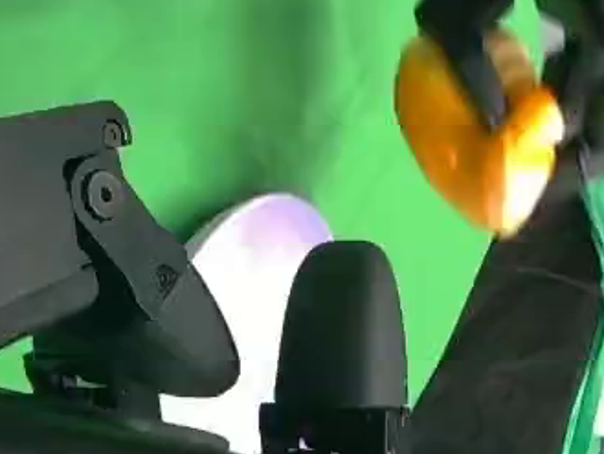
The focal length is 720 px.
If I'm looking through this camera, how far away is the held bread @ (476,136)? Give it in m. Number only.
0.267
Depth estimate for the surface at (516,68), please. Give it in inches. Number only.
10.6
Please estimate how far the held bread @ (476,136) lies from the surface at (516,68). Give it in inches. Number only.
1.1
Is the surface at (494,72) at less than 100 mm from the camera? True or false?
false
